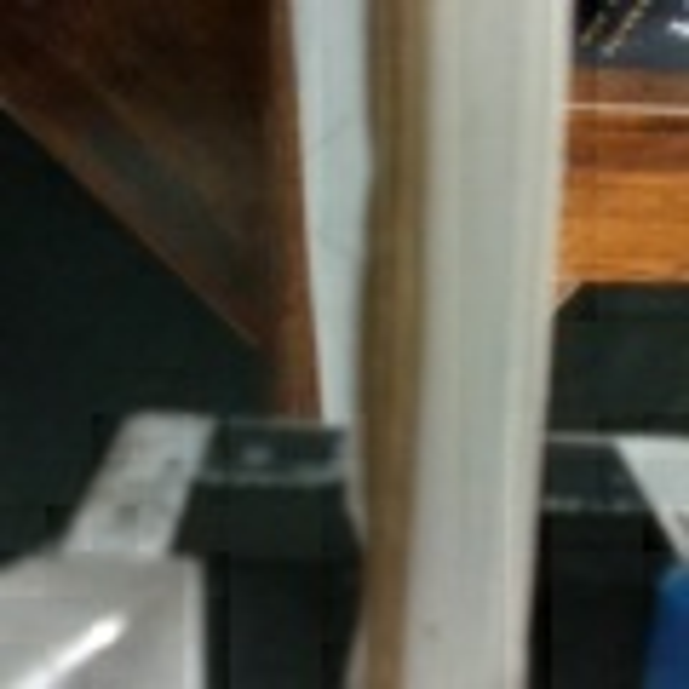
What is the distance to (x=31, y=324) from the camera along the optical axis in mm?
548

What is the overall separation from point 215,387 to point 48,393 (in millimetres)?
109

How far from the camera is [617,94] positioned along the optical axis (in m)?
0.254

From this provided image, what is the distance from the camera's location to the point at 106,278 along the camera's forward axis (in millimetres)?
532

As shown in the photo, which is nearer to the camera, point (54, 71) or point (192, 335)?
point (54, 71)

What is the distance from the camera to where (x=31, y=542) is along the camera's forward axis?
1.968 feet

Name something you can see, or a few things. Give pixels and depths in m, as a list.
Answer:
- shelf (634, 186): 0.299 m

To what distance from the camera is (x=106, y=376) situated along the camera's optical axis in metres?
0.558

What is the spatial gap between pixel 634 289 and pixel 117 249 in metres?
0.325

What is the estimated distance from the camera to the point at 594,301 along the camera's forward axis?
56.7 centimetres

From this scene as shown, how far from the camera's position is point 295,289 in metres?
0.213

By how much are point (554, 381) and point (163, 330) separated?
259 mm

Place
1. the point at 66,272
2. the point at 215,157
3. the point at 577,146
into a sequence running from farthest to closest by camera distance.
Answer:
1. the point at 66,272
2. the point at 215,157
3. the point at 577,146

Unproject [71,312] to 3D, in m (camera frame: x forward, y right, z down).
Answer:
(0.543, -0.187, -0.037)

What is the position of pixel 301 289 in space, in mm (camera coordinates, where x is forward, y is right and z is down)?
(211, -17, -20)

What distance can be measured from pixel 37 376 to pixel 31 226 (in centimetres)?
9.7

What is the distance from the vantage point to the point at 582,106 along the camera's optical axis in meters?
0.251

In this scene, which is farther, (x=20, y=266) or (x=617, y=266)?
(x=20, y=266)
